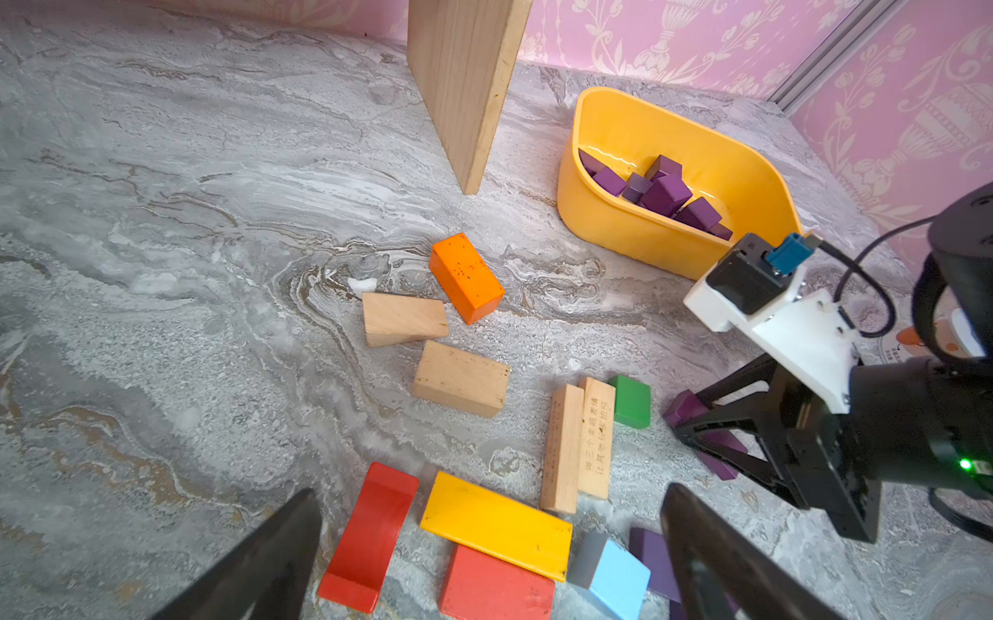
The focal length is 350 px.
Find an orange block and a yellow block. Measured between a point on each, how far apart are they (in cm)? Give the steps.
Orange block: pixel (474, 289), depth ≈ 25.8 cm
Yellow block: pixel (470, 515), depth ≈ 20.4 cm
Gap across the image ≈ 12.6 cm
Depth gap = 25.8 - 20.4 = 5.4 cm
Distance = √(gap across the image² + depth gap²) = √(12.6² + 5.4²) = 13.7 cm
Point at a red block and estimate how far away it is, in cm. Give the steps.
Pixel: (353, 579)
Edge pixels: (345, 528), (394, 547)
Span in pixels = √((394 - 345)² + (547 - 528)²) = 53 px
Real span ≈ 2.8 cm
Distance = focal length × real span / span in pixels = 350 × 2.8 / 53 = 18.5 cm
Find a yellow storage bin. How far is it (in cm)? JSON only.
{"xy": [626, 130], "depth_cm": 39.4}
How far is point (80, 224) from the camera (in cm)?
23.5
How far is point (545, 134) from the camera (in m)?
0.415
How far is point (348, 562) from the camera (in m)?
0.179
